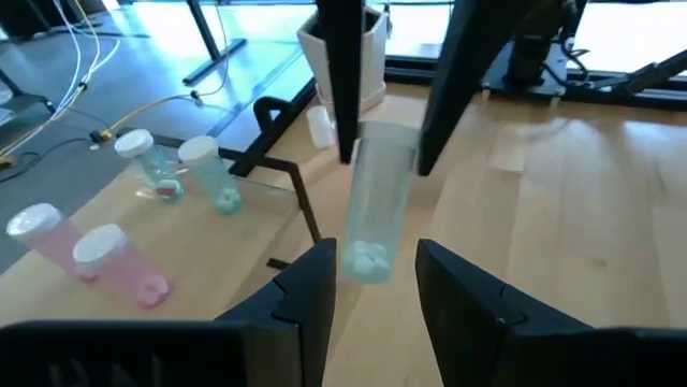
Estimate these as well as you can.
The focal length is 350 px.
Question: Please give distance of the spot at (558, 184) from the spot at (501, 209).
Options: 12.5 cm | 8.9 cm
Answer: 8.9 cm

Question: Please give distance of the spot at (42, 43) from the spot at (640, 71).
Options: 905.0 cm | 517.1 cm
Answer: 517.1 cm

Question: Please give distance of the spot at (411, 229) from the spot at (420, 62).
Options: 40.5 cm | 86.9 cm
Answer: 40.5 cm

Question: How far is the spot at (411, 229) from me, looking through this camera?
Options: 20.1 cm | 93.5 cm | 9.3 cm | 43.4 cm
Answer: 43.4 cm

Question: By what amount is the spot at (640, 71) deeper than the spot at (427, 264)?
Options: 40.9 cm | 86.4 cm
Answer: 40.9 cm

Question: what depth is the spot at (420, 62) at
Options: 114.4 cm | 69.0 cm
Answer: 69.0 cm

Question: What's the camera depth reading for the spot at (42, 43)?
Options: 1222.0 cm | 374.6 cm | 207.4 cm | 676.6 cm
Answer: 374.6 cm

Question: i need the depth for the spot at (501, 209)
Options: 43.6 cm | 90.6 cm
Answer: 43.6 cm

